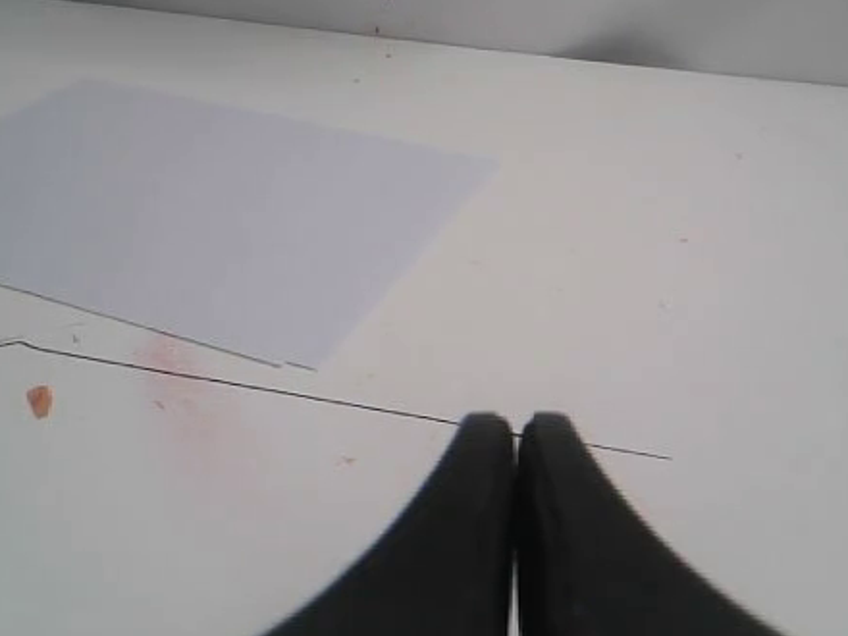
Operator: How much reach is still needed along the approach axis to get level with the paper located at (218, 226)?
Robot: 37.6 cm.
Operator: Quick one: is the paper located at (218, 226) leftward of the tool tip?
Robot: Yes.
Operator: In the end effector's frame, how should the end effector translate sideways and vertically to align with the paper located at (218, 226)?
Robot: Left 14.5 cm, down 8.1 cm.
